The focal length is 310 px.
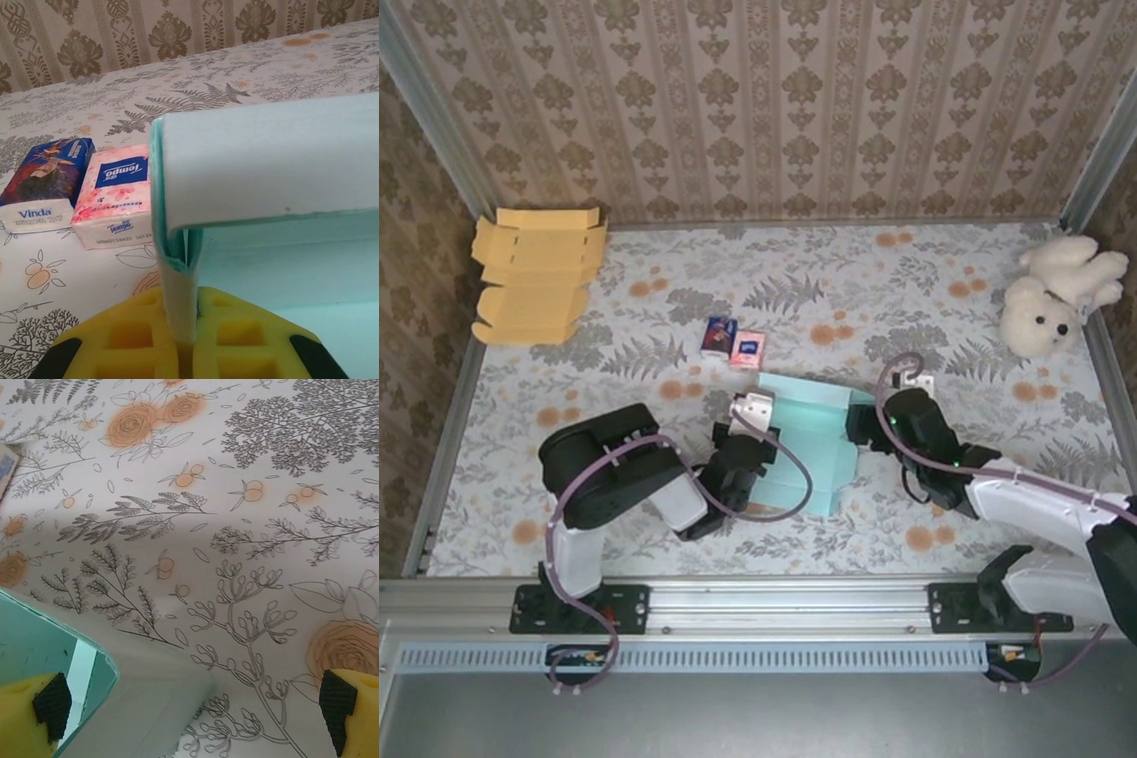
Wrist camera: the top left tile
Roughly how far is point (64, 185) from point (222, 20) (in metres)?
0.414

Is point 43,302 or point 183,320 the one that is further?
point 43,302

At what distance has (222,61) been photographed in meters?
0.426

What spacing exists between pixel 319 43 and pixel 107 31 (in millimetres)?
308

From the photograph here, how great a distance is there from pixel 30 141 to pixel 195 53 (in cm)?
31.3

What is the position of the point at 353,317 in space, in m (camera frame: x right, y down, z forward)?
(0.072, 0.056, 0.135)

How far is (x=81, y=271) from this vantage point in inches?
6.80

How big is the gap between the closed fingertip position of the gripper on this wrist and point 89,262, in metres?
0.102

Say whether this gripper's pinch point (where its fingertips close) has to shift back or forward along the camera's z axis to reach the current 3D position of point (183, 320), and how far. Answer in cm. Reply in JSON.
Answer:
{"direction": "back", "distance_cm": 3.3}

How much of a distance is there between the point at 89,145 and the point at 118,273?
110 millimetres

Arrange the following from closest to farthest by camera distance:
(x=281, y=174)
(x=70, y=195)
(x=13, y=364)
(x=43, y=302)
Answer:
(x=281, y=174) < (x=13, y=364) < (x=43, y=302) < (x=70, y=195)

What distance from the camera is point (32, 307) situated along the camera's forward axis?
15.8 cm

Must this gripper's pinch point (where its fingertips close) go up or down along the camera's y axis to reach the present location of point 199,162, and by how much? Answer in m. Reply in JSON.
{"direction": "up", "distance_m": 0.040}

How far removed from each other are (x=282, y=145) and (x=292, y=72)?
1.141 ft

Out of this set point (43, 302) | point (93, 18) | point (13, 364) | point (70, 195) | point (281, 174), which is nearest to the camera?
point (281, 174)

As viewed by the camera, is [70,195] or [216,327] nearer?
[216,327]

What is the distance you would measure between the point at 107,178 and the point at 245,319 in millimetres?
142

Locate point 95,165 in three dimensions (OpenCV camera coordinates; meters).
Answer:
(-0.064, -0.016, 0.206)

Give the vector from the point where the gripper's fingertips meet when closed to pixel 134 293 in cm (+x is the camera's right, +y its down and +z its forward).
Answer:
(-2.7, 1.9, 6.5)

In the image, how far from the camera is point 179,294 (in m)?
0.055

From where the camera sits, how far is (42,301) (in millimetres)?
160

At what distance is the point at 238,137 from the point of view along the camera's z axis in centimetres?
6.4

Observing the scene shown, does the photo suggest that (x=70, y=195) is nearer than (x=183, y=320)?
No

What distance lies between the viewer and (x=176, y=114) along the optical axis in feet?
0.232

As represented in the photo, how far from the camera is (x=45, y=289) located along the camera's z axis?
16.6 cm

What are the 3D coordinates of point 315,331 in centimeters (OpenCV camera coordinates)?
(5.4, 6.1, 13.2)

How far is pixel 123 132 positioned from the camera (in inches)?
11.68
